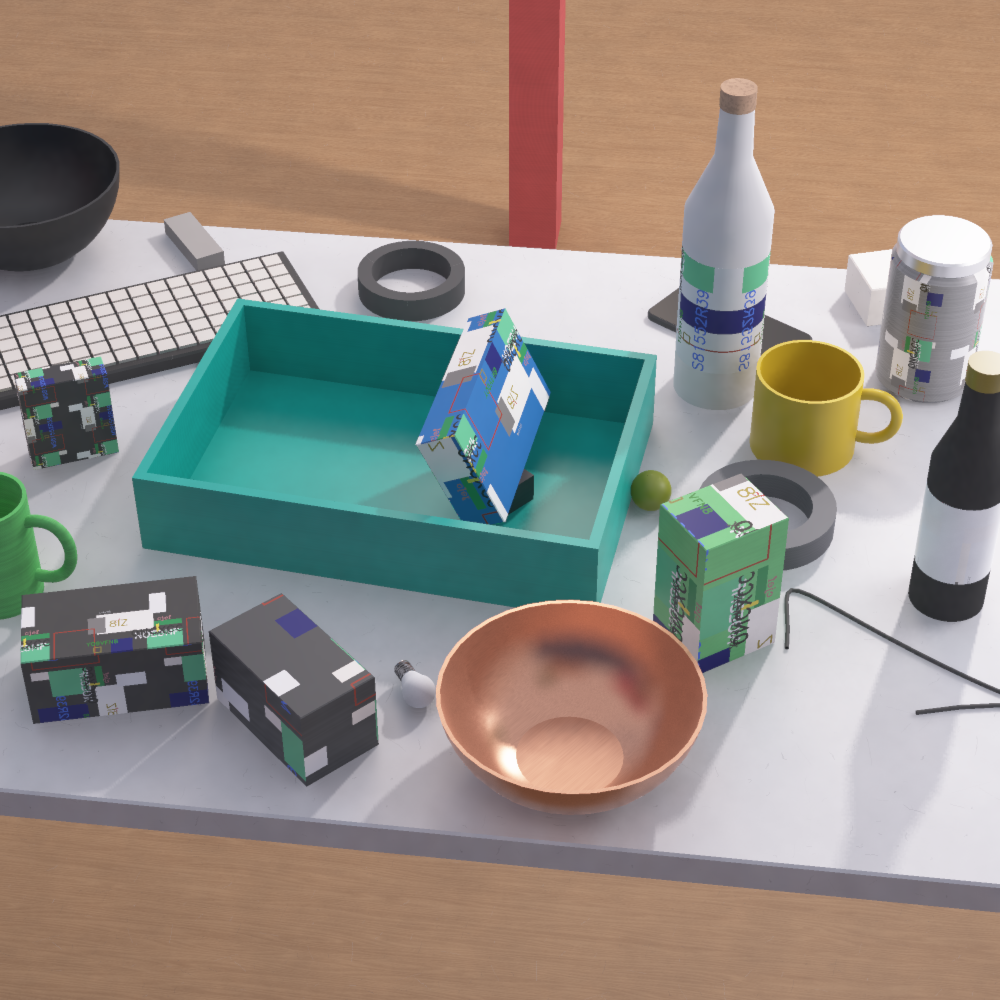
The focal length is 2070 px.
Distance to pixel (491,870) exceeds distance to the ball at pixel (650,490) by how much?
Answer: Approx. 0.57 metres.
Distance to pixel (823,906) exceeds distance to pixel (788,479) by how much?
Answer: Approx. 0.52 metres.
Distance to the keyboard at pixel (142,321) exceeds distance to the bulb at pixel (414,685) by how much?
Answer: Approx. 0.38 metres.
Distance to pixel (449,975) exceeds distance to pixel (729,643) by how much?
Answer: Approx. 0.59 metres.
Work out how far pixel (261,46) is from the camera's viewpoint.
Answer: Approx. 3.76 metres.
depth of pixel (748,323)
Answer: Approx. 1.79 metres.
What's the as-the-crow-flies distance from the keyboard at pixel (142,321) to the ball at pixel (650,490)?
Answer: Approx. 0.53 metres.
